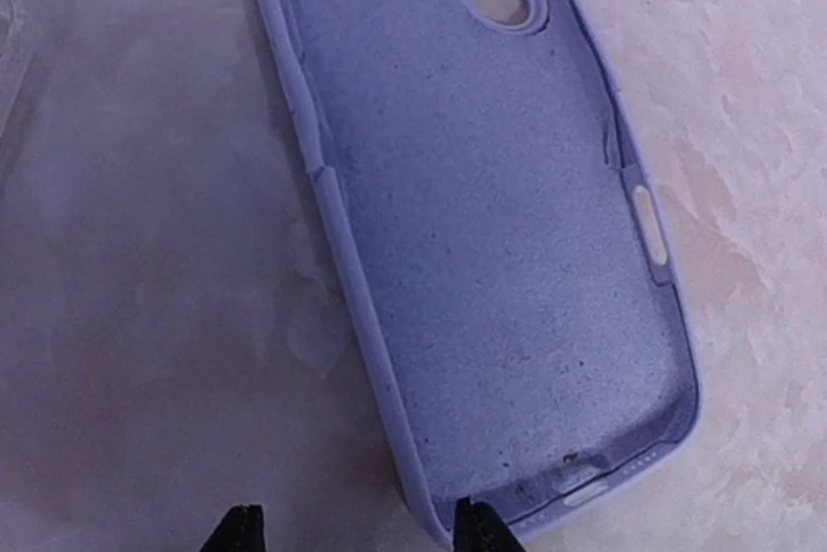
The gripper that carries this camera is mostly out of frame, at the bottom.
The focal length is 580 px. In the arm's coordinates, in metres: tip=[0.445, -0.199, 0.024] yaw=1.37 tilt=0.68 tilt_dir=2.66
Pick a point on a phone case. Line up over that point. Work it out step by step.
Phone case: at (476, 175)
Going straight down, the gripper lands at: (342, 508)
Offset right in the image ≈ 0.031 m
Offset up in the image ≈ 0.070 m
Image right, in the arm's axes = (cos(yaw), sin(yaw)) = (cos(1.37), sin(1.37)) = (0.199, 0.980)
Image up, in the arm's axes = (-sin(yaw), cos(yaw)) = (-0.980, 0.199)
Move = offset right × image right + offset up × image up = 0.031 × (0.199, 0.980) + 0.070 × (-0.980, 0.199) = (-0.062, 0.044) m
Goal = tip + move = (0.445, -0.199) + (-0.062, 0.044) = (0.383, -0.155) m
Distance to move = √((-0.062)² + 0.044²) = 0.076 m
Already lined up (within 0.02 m)? 0.076 ≥ 0.02, so no
